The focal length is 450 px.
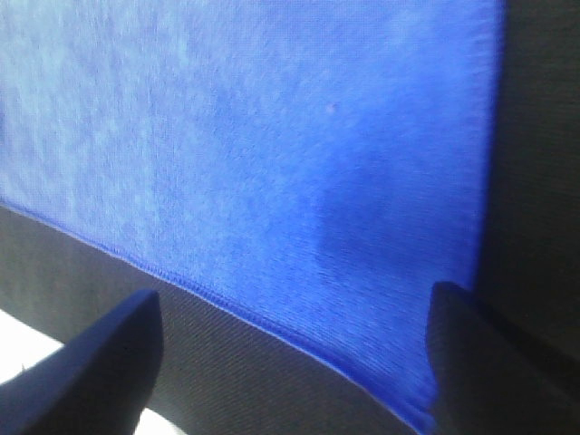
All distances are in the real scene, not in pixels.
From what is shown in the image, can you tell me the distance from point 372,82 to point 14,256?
248mm

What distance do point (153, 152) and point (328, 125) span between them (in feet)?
0.28

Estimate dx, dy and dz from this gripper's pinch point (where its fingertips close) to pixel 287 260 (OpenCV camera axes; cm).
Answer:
(-0.1, -1.0, 4.4)

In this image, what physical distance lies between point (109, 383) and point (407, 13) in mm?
115

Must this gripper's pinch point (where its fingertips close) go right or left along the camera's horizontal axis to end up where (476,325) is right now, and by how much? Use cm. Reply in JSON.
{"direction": "right", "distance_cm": 3.8}

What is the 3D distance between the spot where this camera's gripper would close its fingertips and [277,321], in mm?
55

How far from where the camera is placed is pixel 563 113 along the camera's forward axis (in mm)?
111

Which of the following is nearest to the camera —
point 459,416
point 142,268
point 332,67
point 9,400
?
point 9,400

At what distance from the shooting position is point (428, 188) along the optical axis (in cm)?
13.1

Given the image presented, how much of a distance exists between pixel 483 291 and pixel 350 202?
0.152ft

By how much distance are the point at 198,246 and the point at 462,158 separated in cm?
11.1

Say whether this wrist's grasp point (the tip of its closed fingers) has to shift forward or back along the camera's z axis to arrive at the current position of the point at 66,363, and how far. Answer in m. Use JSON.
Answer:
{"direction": "back", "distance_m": 0.039}

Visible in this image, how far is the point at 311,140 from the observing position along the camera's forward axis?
0.15m

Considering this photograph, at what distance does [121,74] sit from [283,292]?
0.371ft

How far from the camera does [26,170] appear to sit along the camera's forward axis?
24.8 cm

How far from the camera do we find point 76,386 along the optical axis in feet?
0.25

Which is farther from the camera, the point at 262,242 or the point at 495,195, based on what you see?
the point at 262,242

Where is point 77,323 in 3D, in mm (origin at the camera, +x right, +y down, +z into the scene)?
(-118, 67, 255)

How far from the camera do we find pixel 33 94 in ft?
0.75

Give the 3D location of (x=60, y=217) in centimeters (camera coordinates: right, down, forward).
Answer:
(-12.1, 0.8, 24.0)

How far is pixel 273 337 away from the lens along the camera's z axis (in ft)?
0.58

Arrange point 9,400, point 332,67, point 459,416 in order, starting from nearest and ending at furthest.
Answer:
point 9,400 < point 459,416 < point 332,67

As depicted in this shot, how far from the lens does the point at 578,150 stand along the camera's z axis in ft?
0.36

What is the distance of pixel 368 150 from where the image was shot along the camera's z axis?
0.457 ft

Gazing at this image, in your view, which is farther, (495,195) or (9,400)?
(495,195)

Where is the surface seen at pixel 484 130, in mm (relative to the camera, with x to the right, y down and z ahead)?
(51, -19, 121)

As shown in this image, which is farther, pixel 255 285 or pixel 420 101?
pixel 255 285
